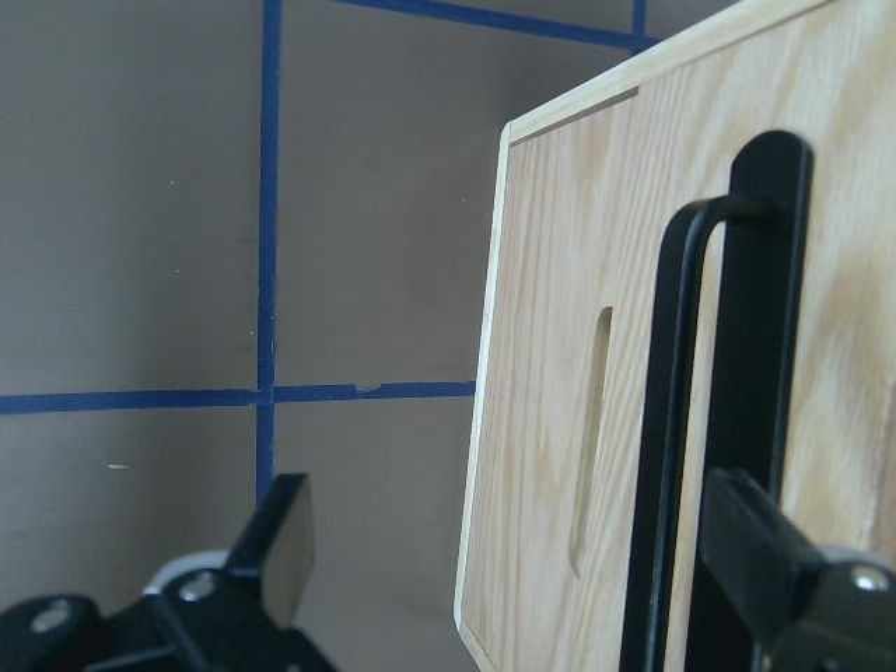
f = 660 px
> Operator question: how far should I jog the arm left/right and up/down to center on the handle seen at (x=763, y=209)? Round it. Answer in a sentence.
8 cm right and 7 cm up should do it.
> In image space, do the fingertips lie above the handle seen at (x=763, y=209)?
No.
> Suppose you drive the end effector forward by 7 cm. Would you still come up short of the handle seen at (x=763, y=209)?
No
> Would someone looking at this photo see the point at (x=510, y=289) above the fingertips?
Yes.
